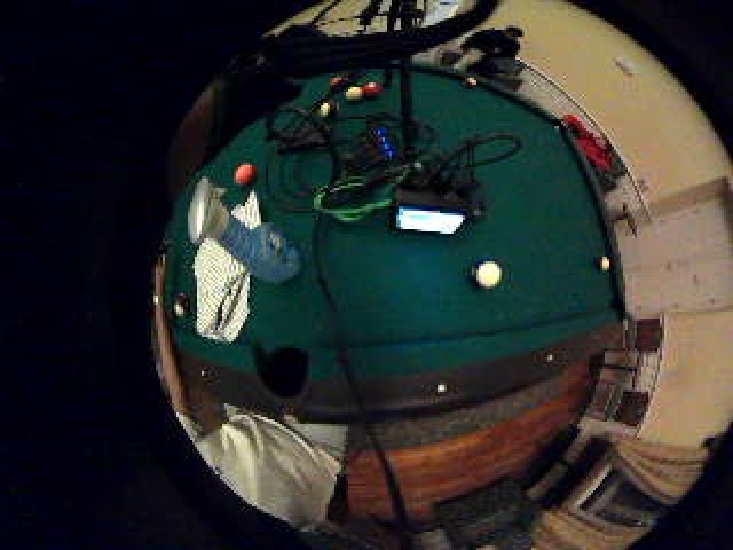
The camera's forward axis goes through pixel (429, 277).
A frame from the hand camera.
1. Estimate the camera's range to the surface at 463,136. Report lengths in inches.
16.2 in
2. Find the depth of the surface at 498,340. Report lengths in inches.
12.7 in
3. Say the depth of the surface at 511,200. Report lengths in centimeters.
41.9 cm
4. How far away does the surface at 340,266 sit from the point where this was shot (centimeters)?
31.7 cm
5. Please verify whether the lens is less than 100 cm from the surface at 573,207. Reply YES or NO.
YES
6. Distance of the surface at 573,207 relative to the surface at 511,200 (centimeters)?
28.0 cm
